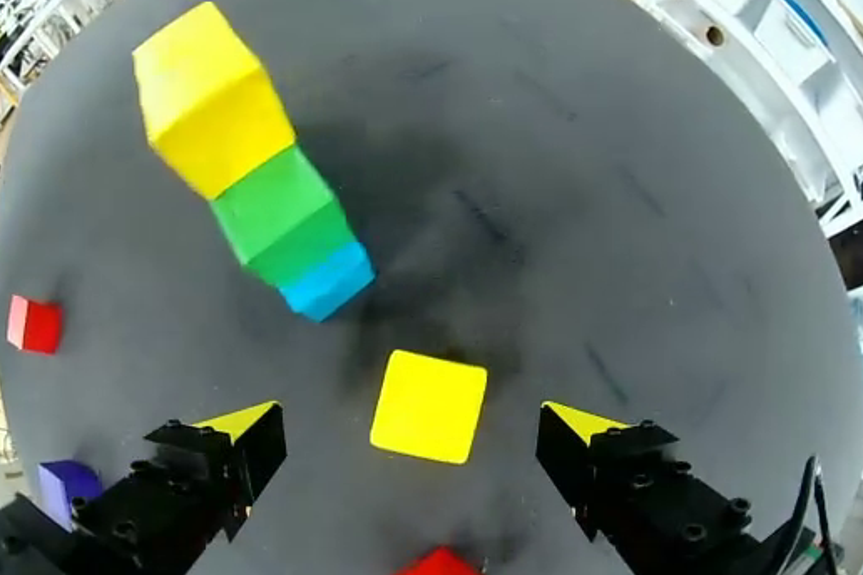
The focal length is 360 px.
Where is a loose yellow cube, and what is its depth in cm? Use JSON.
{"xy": [428, 408], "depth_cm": 10.0}
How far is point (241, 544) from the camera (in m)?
0.109
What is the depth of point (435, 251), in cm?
14.4
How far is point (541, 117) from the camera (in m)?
0.165
